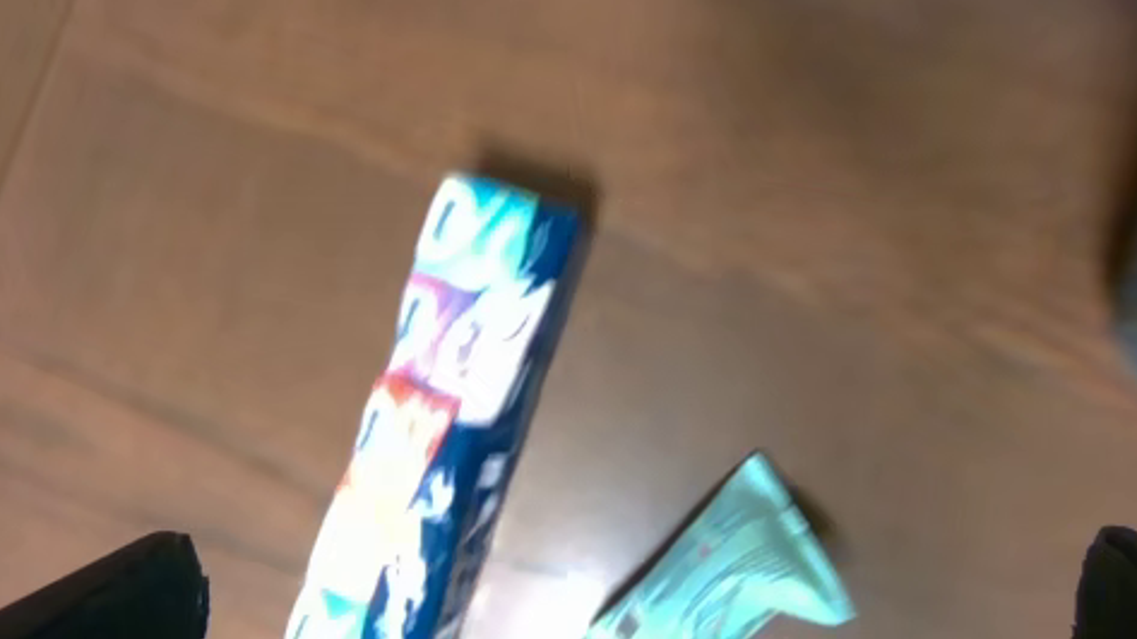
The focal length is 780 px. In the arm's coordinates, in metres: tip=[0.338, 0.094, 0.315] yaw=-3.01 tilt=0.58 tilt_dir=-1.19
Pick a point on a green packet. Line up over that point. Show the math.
Green packet: at (741, 570)
Spot straight below the gripper: (663, 430)
Error right in the picture ≈ 0.037 m
Error up in the picture ≈ -0.061 m
Picture right, in the arm's axes = (cos(yaw), sin(yaw)) = (cos(-3.01), sin(-3.01)) = (-0.991, -0.131)
Picture up, in the arm's axes = (-sin(yaw), cos(yaw)) = (0.131, -0.991)
Move = error right × picture right + error up × picture up = 0.037 × (-0.991, -0.131) + (-0.061) × (0.131, -0.991) = (-0.045, 0.056) m
Goal = tip + move = (0.338, 0.094) + (-0.045, 0.056) = (0.293, 0.150) m
Distance to move = √((-0.045)² + 0.056²) = 0.072 m
Lined up already (within 0.02 m)? 0.072 ≥ 0.02, so no
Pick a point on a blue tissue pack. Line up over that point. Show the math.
Blue tissue pack: at (409, 522)
Spot straight below the gripper: (663, 430)
Error right in the picture ≈ -0.119 m
Error up in the picture ≈ -0.043 m
Picture right, in the arm's axes = (cos(yaw), sin(yaw)) = (cos(-3.01), sin(-3.01)) = (-0.991, -0.131)
Picture up, in the arm's axes = (-sin(yaw), cos(yaw)) = (0.131, -0.991)
Move = error right × picture right + error up × picture up = -0.119 × (-0.991, -0.131) + (-0.043) × (0.131, -0.991) = (0.112, 0.058) m
Goal = tip + move = (0.338, 0.094) + (0.112, 0.058) = (0.450, 0.152) m
Distance to move = √(0.112² + 0.058²) = 0.126 m
Lined up already (within 0.02 m)? 0.126 ≥ 0.02, so no
